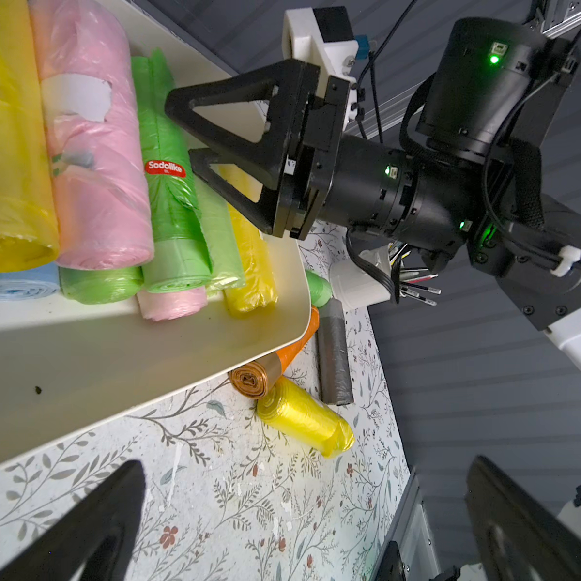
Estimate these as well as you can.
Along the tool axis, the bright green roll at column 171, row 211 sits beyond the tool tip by 5.8 in.
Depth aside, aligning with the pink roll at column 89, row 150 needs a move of 4.2 in to the left and 2.9 in up.
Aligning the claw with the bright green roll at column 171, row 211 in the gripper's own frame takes 3.3 in to the left and 1.4 in up.
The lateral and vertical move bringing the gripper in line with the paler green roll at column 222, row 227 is 2.9 in to the left and 0.1 in up.
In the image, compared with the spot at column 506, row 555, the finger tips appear higher.
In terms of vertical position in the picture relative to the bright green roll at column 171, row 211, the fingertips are further down.
